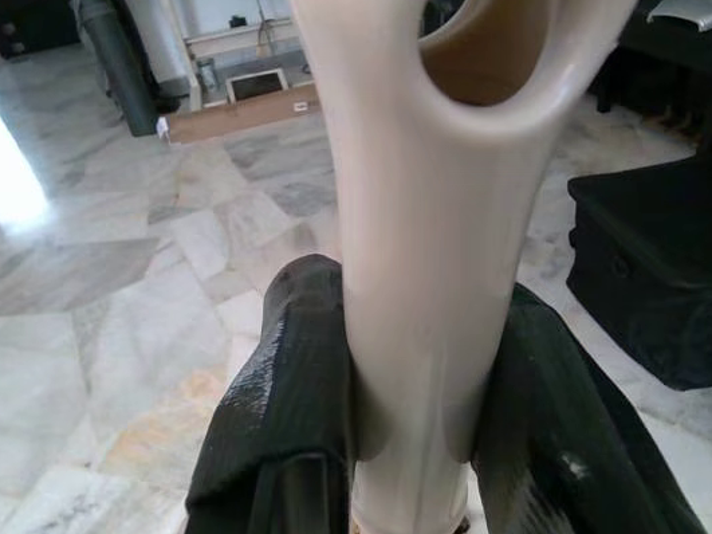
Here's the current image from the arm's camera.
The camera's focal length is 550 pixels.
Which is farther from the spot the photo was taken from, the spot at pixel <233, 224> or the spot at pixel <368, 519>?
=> the spot at pixel <233, 224>
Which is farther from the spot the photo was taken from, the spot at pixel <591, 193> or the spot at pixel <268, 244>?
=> the spot at pixel <268, 244>
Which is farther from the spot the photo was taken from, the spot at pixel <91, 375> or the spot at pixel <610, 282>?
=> the spot at pixel <91, 375>
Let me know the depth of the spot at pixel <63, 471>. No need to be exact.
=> roughly 926 millimetres
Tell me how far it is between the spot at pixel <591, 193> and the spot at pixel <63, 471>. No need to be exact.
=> roughly 1023 millimetres
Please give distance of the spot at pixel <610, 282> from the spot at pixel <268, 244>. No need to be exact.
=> roughly 780 millimetres
